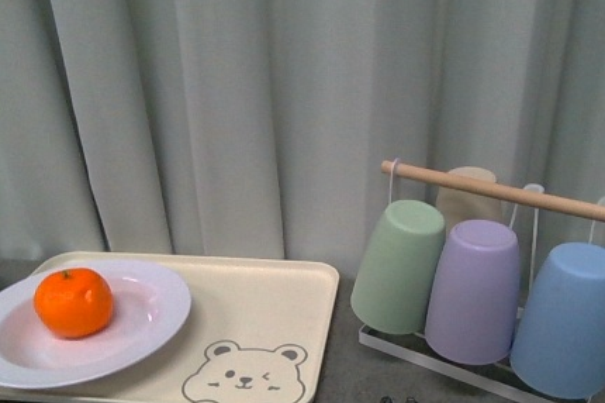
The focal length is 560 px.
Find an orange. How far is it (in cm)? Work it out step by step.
Pixel: (72, 300)
Opposite edges: (63, 269), (85, 336)
Apparent size = sqrt((85 - 63)^2 + (336 - 269)^2) = 71 px
Actual size: about 7.3 cm
Distance from the camera = focal length * actual size / apparent size = 560 * 7.3 / 71 = 57.6 cm
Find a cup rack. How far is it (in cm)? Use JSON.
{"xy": [494, 378], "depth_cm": 51.8}
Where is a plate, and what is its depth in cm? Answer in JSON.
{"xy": [6, 345], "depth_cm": 55.3}
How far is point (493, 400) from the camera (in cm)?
51.3
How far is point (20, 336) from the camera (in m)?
0.58
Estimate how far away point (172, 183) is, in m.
0.69
